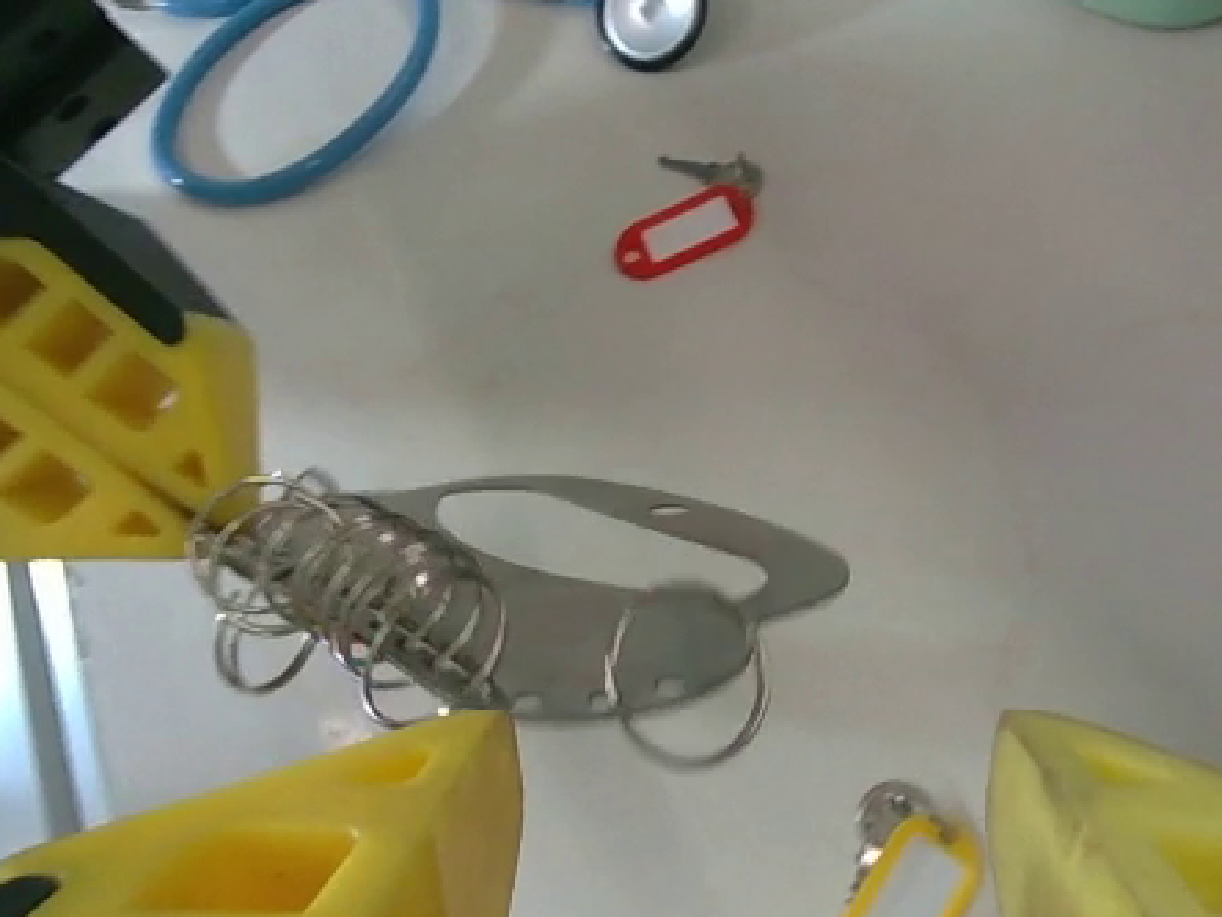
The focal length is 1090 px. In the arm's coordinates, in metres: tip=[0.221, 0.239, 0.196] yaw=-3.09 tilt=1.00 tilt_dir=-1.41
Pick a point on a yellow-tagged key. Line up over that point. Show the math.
Yellow-tagged key: at (901, 910)
Going straight down, the gripper lands at: (885, 913)
Offset right in the image ≈ 0.004 m
Offset up in the image ≈ 0.001 m
Image right, in the arm's axes = (cos(yaw), sin(yaw)) = (cos(-3.09), sin(-3.09)) = (-0.999, -0.052)
Image up, in the arm's axes = (-sin(yaw), cos(yaw)) = (0.052, -0.999)
Move = offset right × image right + offset up × image up = 0.004 × (-0.999, -0.052) + 0.001 × (0.052, -0.999) = (-0.004, -0.001) m
Goal = tip + move = (0.221, 0.239) + (-0.004, -0.001) = (0.217, 0.238) m
Length of the move = √((-0.004)² + (-0.001)²) = 0.004 m
Lined up before moving (within 0.02 m)? 0.004 < 0.02, so yes
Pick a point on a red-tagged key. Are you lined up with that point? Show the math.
Red-tagged key: at (686, 229)
Going straight down, the gripper lands at: (885, 913)
Offset right in the image ≈ -0.053 m
Offset up in the image ≈ 0.204 m
Image right, in the arm's axes = (cos(yaw), sin(yaw)) = (cos(-3.09), sin(-3.09)) = (-0.999, -0.052)
Image up, in the arm's axes = (-sin(yaw), cos(yaw)) = (0.052, -0.999)
Move = offset right × image right + offset up × image up = -0.053 × (-0.999, -0.052) + 0.204 × (0.052, -0.999) = (0.064, -0.201) m
Goal = tip + move = (0.221, 0.239) + (0.064, -0.201) = (0.285, 0.038) m
Length of the move = √(0.064² + (-0.201)²) = 0.211 m
Lined up (within 0.02 m)? 0.211 ≥ 0.02, so no
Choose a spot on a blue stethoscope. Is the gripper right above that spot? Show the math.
Blue stethoscope: at (653, 6)
Going straight down, the gripper lands at: (885, 913)
Offset right in the image ≈ -0.065 m
Offset up in the image ≈ 0.298 m
Image right, in the arm's axes = (cos(yaw), sin(yaw)) = (cos(-3.09), sin(-3.09)) = (-0.999, -0.052)
Image up, in the arm's axes = (-sin(yaw), cos(yaw)) = (0.052, -0.999)
Move = offset right × image right + offset up × image up = -0.065 × (-0.999, -0.052) + 0.298 × (0.052, -0.999) = (0.080, -0.294) m
Goal = tip + move = (0.221, 0.239) + (0.080, -0.294) = (0.301, -0.055) m
Length of the move = √(0.080² + (-0.294)²) = 0.305 m
Lined up (within 0.02 m)? 0.305 ≥ 0.02, so no
